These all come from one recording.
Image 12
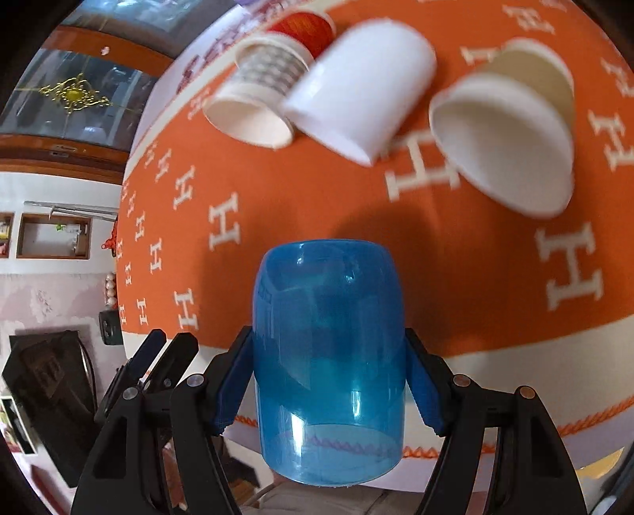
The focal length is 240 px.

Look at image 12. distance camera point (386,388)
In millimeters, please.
around 85 millimetres
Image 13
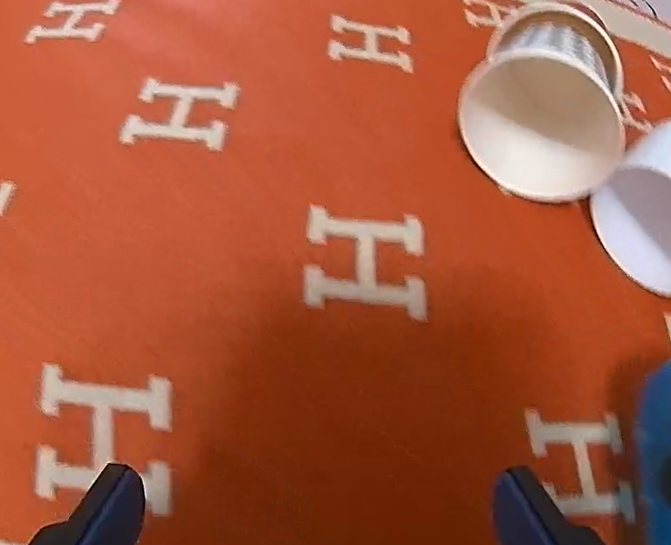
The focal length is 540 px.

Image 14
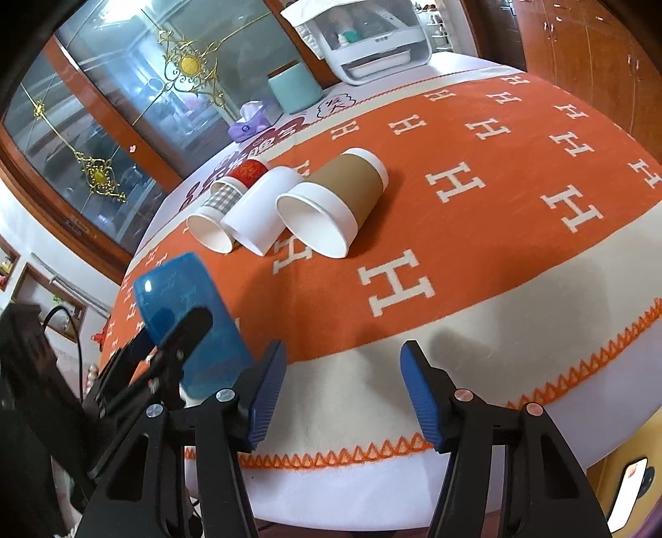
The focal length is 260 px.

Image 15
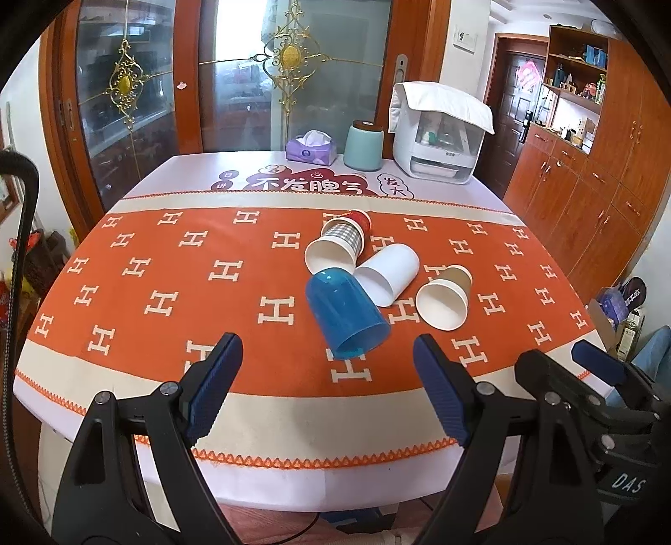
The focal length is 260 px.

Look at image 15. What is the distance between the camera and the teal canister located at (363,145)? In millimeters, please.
around 651 millimetres
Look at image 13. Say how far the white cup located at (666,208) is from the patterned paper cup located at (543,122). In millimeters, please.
around 66 millimetres
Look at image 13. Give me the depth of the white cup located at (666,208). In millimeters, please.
around 200 millimetres
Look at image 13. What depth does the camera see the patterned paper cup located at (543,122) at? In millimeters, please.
around 221 millimetres
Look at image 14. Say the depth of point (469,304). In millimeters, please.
around 149 millimetres
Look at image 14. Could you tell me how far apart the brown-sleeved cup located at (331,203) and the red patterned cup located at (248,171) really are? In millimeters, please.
around 197 millimetres
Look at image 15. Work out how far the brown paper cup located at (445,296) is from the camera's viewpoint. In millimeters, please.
around 316 millimetres
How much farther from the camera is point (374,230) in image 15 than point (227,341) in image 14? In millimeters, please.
320 millimetres
